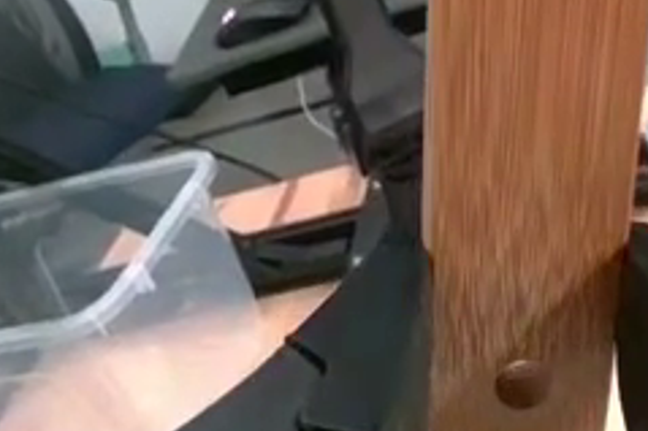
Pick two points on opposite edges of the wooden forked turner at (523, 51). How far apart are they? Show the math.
Physical span ≈ 2.2 cm
Edge pixels: (428, 47), (645, 57)
Apparent span = √((645 − 428)² + (57 − 47)²) = 217 px
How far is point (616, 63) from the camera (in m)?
0.089
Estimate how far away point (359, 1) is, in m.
0.602
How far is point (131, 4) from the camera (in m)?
2.544
